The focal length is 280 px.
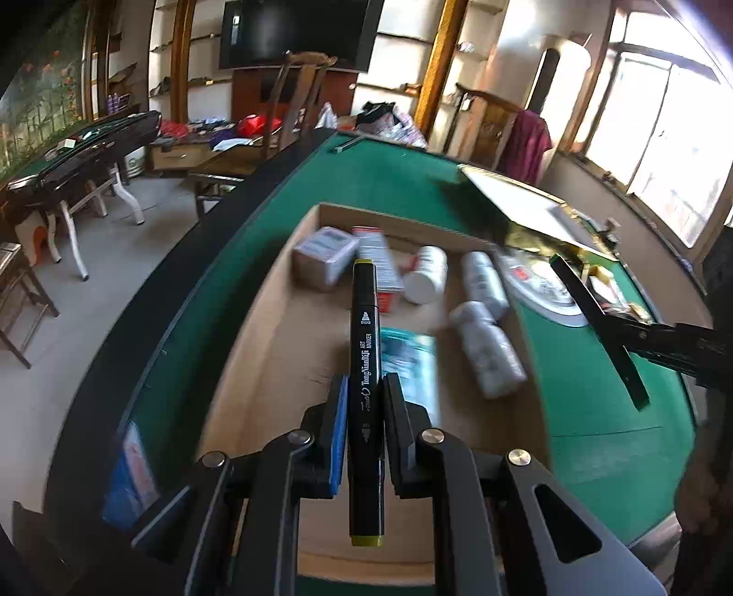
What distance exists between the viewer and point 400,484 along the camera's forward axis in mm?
65

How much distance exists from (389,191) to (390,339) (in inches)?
12.16

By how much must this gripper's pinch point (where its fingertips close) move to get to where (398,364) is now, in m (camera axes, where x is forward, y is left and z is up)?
(0.046, -0.021, -0.001)

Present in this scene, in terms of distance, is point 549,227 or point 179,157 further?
point 179,157

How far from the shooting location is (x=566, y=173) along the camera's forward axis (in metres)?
1.48

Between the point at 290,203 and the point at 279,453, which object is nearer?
the point at 279,453

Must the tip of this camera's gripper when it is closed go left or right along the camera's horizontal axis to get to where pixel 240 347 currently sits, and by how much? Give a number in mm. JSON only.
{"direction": "left", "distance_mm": 74}

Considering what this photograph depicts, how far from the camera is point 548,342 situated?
26.2 centimetres

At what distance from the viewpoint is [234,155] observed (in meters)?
1.10

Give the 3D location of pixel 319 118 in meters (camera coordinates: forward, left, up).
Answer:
(1.585, 0.316, 1.291)

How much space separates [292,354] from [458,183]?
1.632 feet

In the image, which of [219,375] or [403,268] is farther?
[403,268]

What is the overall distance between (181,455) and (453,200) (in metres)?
0.50

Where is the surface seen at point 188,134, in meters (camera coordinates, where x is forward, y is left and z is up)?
(1.709, 1.505, 1.481)

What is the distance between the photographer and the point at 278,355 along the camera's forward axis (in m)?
0.20

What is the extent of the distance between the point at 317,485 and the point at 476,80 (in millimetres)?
2436

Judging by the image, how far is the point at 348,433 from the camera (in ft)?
0.33

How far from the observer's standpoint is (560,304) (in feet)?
1.02

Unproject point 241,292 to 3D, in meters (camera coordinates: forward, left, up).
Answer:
(0.229, 0.108, 0.014)

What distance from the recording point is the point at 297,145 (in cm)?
49.9

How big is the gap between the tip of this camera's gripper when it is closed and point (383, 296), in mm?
101

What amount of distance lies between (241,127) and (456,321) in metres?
2.26

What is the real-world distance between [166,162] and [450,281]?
8.648 feet

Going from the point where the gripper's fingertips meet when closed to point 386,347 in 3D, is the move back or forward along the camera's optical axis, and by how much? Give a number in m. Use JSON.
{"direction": "forward", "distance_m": 0.053}

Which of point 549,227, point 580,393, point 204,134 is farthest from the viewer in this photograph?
point 204,134

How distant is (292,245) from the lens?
23.1cm

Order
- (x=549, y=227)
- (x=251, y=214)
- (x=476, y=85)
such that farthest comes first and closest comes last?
(x=476, y=85), (x=549, y=227), (x=251, y=214)
